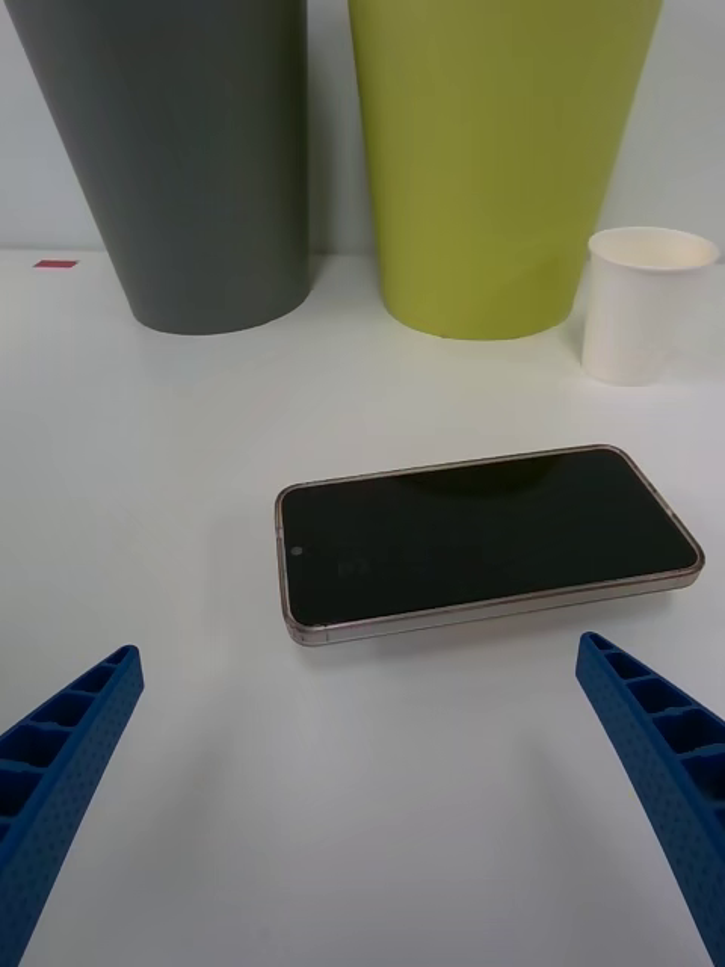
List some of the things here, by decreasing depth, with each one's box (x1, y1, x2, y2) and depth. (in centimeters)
dark gray bin: [6, 0, 310, 334], 36.6 cm
green bin: [349, 0, 662, 338], 34.2 cm
white paper cup: [583, 228, 720, 385], 33.1 cm
black smartphone: [276, 446, 704, 645], 23.3 cm

